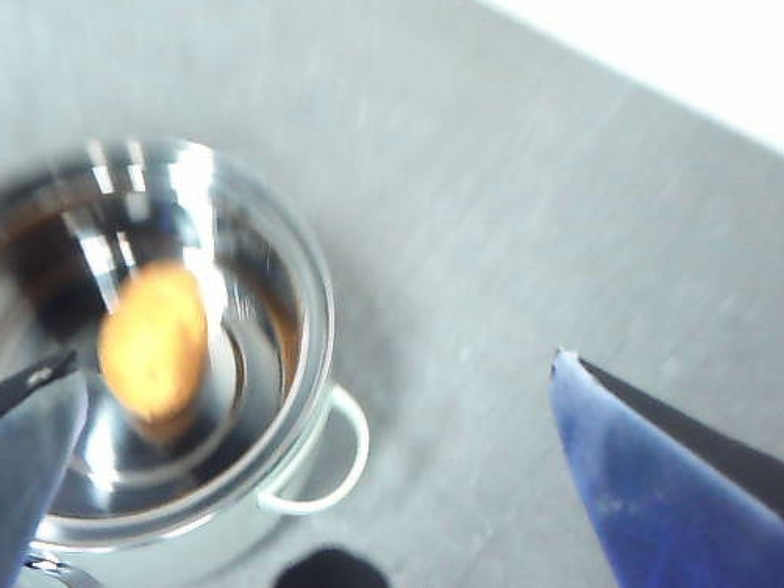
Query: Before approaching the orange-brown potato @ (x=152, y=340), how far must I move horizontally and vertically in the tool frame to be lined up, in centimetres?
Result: The gripper should go 9.8 centimetres left and 13.8 centimetres down.
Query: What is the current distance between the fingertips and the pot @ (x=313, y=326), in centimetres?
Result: It's 26.1 centimetres.
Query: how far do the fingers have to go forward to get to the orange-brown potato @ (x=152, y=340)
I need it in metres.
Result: Roughly 0.249 metres.
